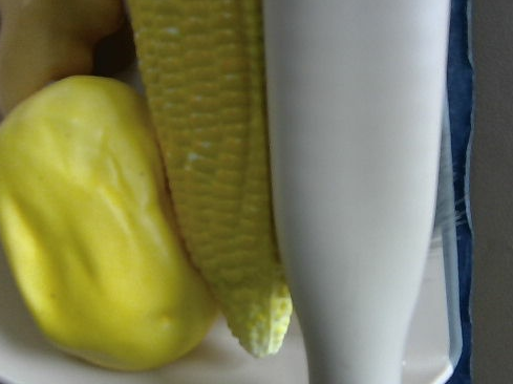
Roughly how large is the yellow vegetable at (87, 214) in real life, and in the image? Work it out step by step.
True size ≈ 7.8 cm
Opposite edges: (44, 88), (141, 368)
Apparent size = √((141 - 44)² + (368 - 88)²) = 296 px
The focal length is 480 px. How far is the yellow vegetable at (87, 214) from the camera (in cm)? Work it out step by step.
Depth = focal length × true size / apparent size = 480 × 7.8 / 296 = 12.6 cm
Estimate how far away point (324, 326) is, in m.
0.093
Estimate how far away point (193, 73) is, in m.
0.106
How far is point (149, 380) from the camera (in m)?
0.138
